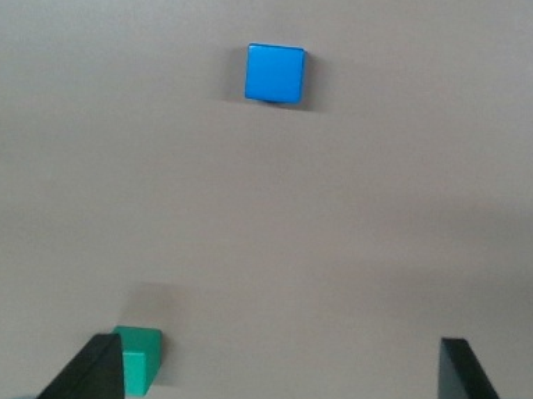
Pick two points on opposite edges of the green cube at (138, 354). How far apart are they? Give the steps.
Real size ≈ 6.7 cm
Edge pixels: (138, 328), (138, 396)
Size in pixels = 396 - 328 = 68 px
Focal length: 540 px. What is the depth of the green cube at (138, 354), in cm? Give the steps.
Distance = focal length · real size / size in pixels = 540 · 6.7 / 68 = 53.2 cm
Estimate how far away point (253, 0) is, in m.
0.52
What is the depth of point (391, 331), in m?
0.58
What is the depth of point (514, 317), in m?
0.58
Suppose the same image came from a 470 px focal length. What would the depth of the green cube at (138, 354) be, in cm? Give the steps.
Distance = focal length · real size / size in pixels = 470 · 6.7 / 68 = 46.3 cm
